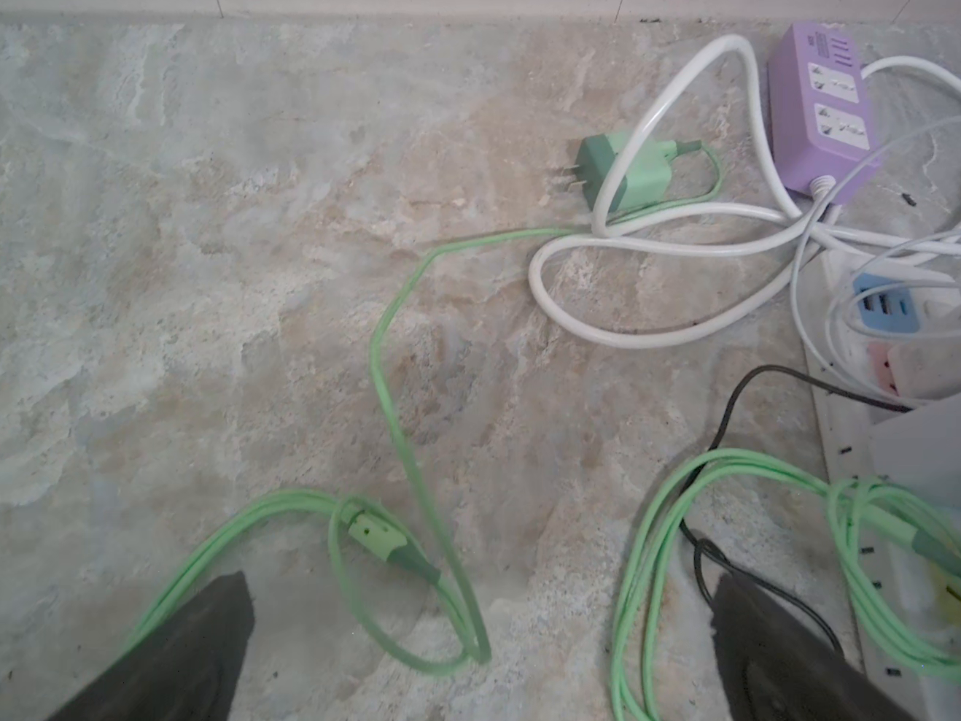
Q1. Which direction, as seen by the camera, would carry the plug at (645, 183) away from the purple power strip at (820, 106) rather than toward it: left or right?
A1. left

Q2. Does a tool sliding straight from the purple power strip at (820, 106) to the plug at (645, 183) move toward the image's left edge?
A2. yes

